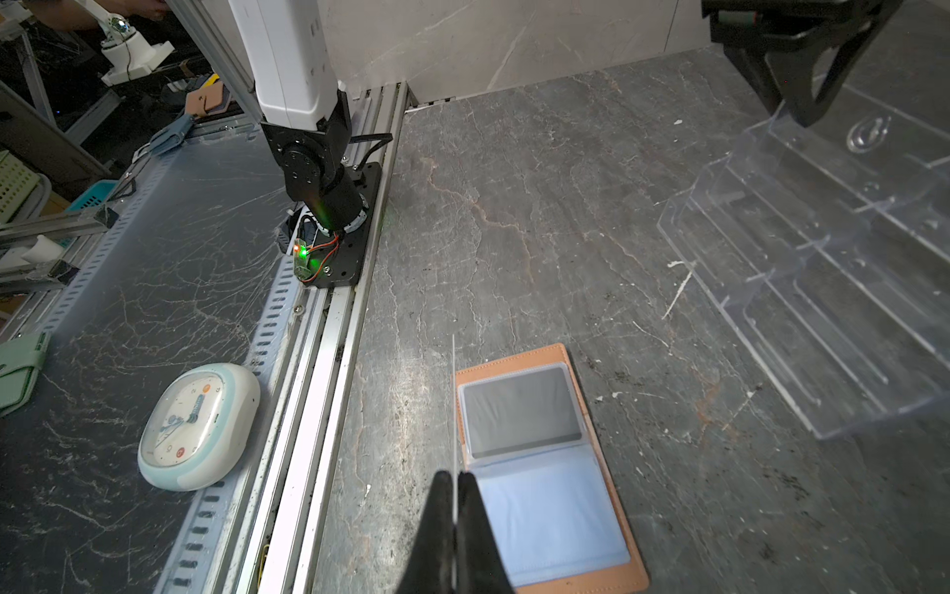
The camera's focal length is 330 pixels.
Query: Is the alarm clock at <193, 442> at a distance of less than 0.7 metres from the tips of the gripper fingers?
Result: yes
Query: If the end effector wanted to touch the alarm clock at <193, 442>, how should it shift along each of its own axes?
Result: left 0.229 metres, down 0.153 metres and forward 0.149 metres
